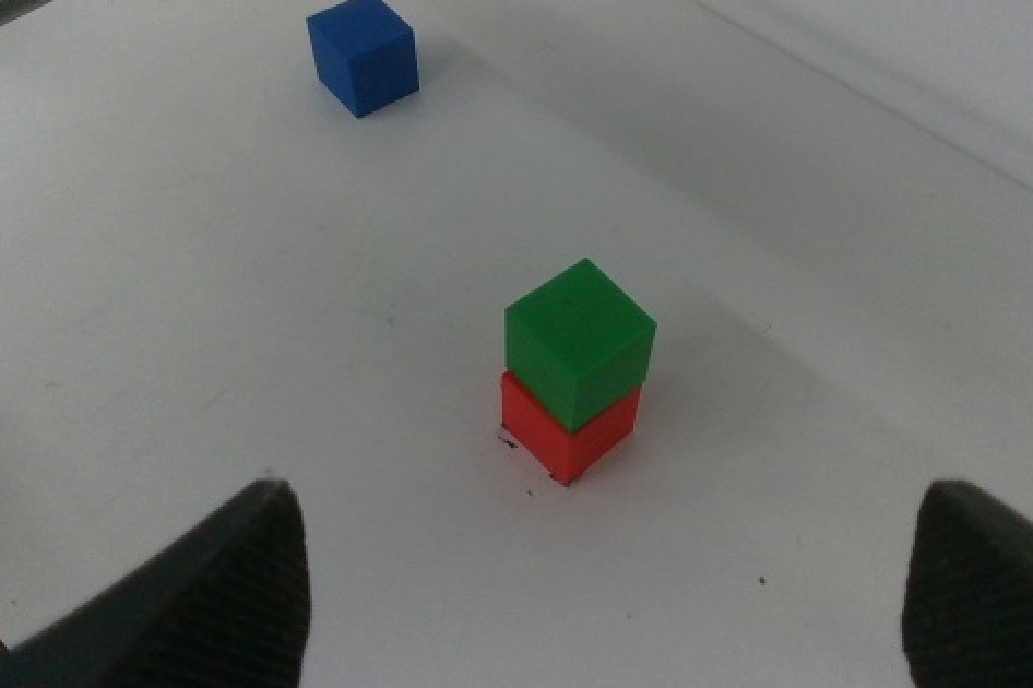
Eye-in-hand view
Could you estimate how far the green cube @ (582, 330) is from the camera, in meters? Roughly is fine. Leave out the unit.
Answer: 0.44
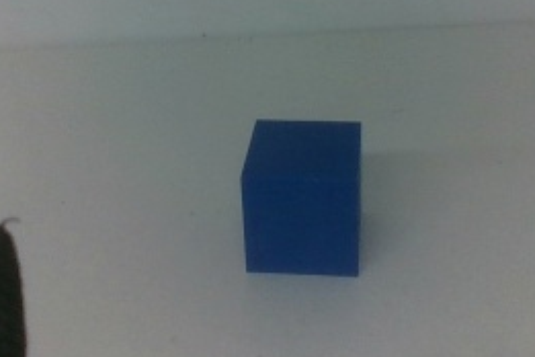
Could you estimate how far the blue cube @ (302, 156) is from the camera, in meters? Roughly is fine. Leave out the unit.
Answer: 0.41
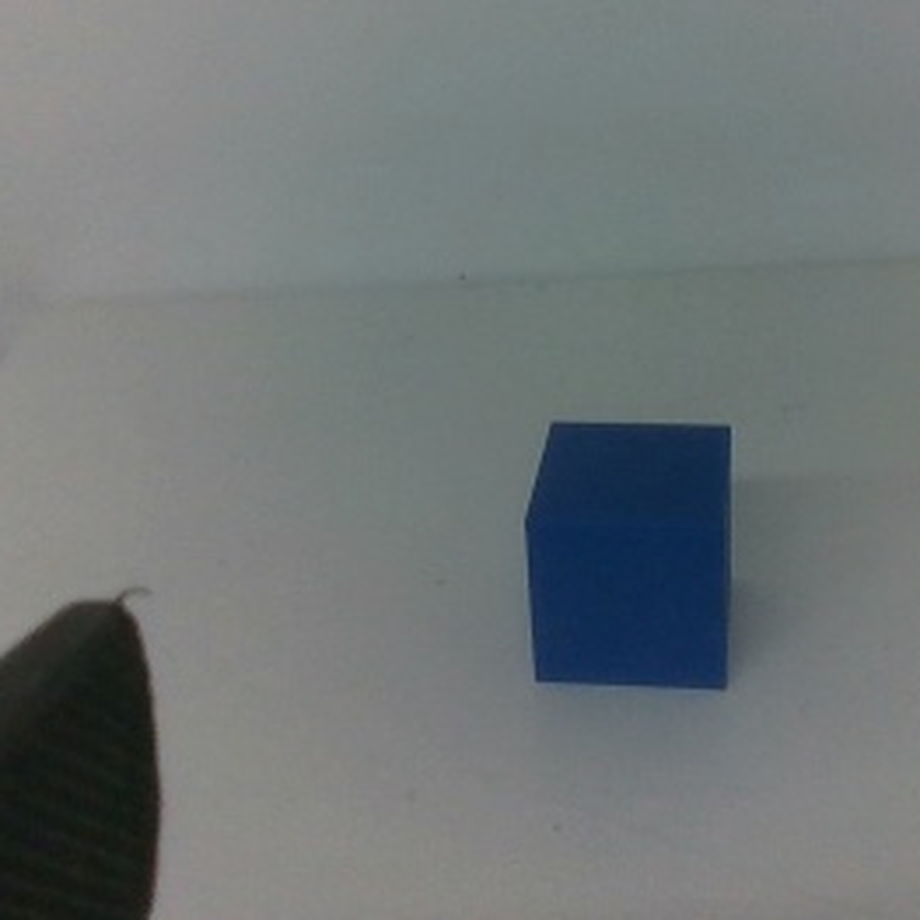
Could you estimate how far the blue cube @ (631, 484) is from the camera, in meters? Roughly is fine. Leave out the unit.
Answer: 0.41
